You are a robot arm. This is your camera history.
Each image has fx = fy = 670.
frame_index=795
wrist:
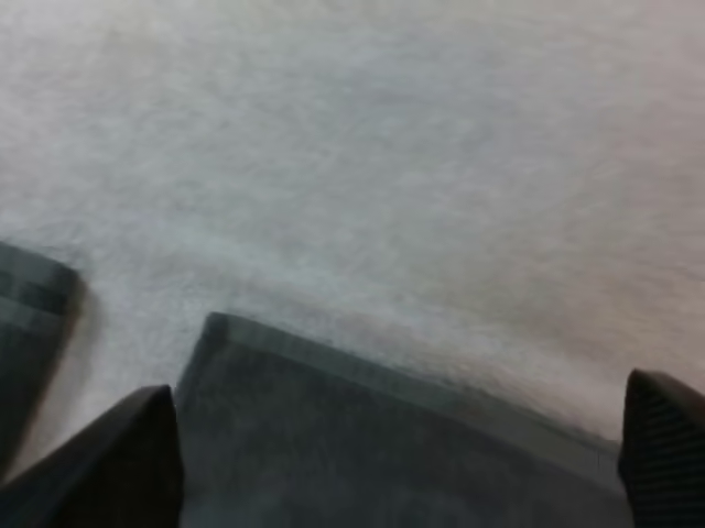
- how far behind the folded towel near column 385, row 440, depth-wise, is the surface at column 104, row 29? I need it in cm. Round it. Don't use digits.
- Thirteen centimetres
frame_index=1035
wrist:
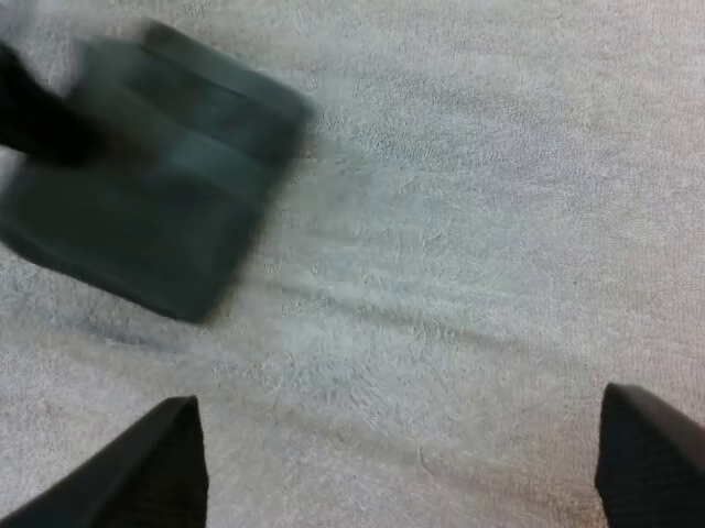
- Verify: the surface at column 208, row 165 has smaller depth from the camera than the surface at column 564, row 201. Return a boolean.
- False
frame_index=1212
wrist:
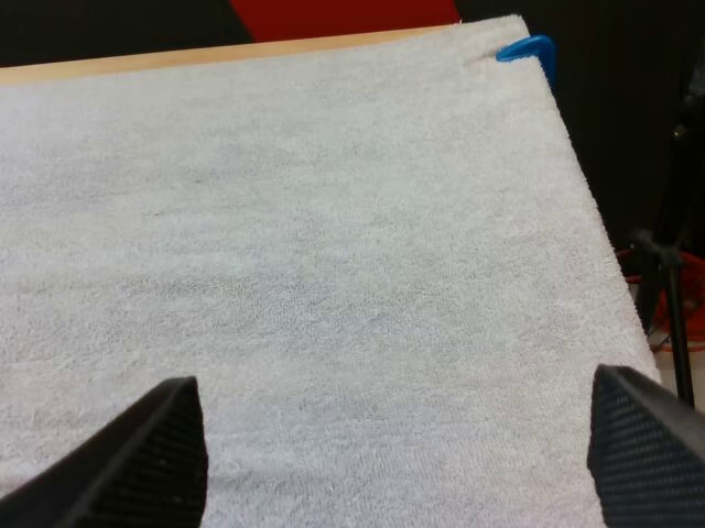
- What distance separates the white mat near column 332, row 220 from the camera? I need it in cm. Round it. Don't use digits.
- Forty-nine centimetres
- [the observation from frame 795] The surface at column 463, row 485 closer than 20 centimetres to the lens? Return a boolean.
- False
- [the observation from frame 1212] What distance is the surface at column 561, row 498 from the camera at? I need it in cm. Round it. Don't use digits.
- Thirty-three centimetres
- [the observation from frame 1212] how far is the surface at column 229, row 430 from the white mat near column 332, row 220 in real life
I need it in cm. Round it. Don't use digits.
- Eighteen centimetres
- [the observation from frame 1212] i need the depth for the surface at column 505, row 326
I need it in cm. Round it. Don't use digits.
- Forty-one centimetres
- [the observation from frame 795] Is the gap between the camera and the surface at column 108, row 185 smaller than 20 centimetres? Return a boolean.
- False
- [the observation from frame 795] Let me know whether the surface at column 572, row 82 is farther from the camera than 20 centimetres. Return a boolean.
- True
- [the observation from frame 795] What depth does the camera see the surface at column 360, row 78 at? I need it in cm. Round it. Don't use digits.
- Forty-three centimetres
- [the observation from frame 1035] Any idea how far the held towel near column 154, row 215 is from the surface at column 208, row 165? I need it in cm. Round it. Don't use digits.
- Five centimetres
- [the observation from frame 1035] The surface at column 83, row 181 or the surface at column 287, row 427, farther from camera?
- The surface at column 83, row 181
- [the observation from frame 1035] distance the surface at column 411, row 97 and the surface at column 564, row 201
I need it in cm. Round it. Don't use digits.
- Twelve centimetres
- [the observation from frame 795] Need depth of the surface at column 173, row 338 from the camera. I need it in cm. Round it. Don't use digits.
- Forty-one centimetres
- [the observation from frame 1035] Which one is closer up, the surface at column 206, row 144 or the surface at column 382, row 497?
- The surface at column 382, row 497
